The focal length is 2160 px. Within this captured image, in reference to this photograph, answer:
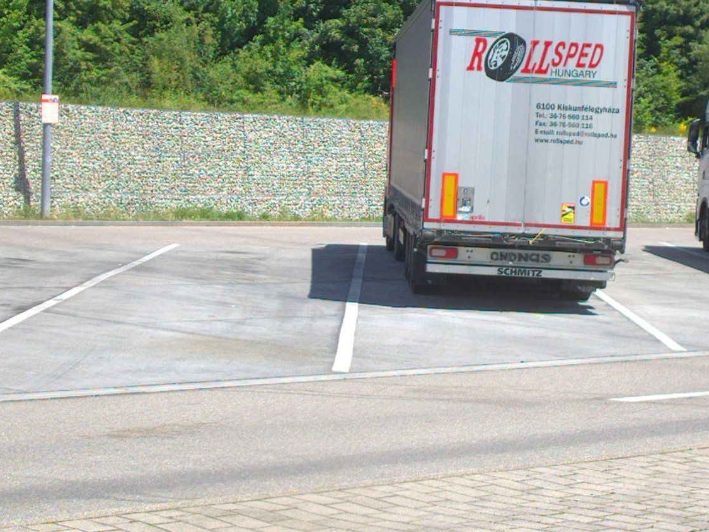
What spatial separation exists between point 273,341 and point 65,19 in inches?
1260

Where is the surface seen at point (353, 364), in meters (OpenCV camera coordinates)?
(0.00, 0.89, 19.66)

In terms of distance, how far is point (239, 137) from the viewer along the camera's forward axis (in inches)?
2073

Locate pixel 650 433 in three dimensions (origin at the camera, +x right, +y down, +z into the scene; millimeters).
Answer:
(1907, 1073, 13906)

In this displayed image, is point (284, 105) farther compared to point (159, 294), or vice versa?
point (284, 105)

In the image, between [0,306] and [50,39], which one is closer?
[0,306]

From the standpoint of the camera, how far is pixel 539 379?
1865 cm

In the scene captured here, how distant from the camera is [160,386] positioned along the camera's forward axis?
17450mm

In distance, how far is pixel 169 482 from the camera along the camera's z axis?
36.7 feet

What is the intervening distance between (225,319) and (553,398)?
777 cm

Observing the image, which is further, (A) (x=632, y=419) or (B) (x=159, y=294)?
(B) (x=159, y=294)

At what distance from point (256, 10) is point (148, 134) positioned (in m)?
7.19

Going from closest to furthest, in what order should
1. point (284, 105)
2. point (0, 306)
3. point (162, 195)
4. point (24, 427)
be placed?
point (24, 427) → point (0, 306) → point (162, 195) → point (284, 105)

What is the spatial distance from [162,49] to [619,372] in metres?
36.7

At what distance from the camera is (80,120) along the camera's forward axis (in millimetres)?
49323

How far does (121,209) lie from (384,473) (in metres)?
38.7

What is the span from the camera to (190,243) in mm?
40148

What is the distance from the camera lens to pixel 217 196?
51.9m

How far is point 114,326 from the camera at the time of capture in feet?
73.5

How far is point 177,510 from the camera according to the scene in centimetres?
1027

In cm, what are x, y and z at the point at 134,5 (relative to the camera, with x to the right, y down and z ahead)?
(-541, -636, 5318)

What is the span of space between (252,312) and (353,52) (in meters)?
35.2

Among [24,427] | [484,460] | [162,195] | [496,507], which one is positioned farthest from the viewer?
[162,195]
